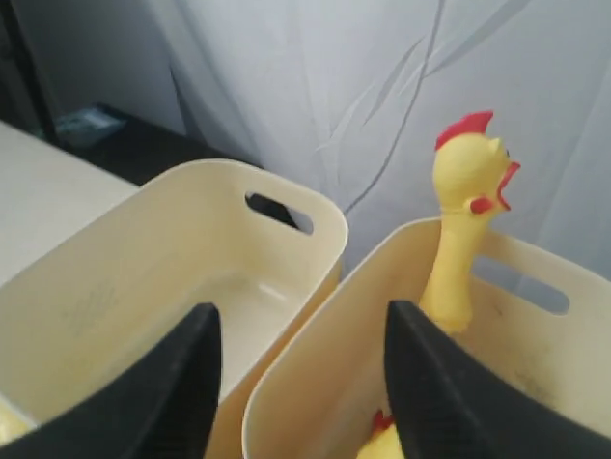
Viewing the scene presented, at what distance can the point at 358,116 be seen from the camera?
20.54 inches

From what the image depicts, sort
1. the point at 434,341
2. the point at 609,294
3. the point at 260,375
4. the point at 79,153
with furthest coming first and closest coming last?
the point at 79,153
the point at 609,294
the point at 260,375
the point at 434,341

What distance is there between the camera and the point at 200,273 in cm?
49.0

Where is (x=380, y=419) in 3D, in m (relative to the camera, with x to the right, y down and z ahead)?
(0.056, 0.142, 0.365)

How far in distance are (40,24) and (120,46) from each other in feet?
0.819

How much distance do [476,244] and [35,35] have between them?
1.112 metres

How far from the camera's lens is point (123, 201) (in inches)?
15.16

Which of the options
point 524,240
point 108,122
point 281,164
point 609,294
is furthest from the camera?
point 108,122

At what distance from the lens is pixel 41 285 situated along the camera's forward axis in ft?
1.132

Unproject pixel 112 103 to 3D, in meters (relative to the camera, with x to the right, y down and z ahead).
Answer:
(-0.438, -0.285, 1.074)

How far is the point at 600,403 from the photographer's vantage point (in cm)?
31.7

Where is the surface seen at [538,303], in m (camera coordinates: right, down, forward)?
(0.184, 0.058, 0.383)

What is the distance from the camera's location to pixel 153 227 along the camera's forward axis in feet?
1.378

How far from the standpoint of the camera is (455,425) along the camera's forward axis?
0.072 m

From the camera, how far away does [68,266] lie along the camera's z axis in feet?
1.180

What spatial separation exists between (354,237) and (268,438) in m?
0.410

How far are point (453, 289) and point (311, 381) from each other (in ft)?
0.413

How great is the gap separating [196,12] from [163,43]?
0.784ft

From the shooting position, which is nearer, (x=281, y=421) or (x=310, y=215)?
(x=281, y=421)

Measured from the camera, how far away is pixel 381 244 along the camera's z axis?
0.343 meters

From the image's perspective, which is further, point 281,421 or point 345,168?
point 345,168

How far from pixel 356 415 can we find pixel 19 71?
0.792 meters

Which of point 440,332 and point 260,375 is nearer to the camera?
point 440,332
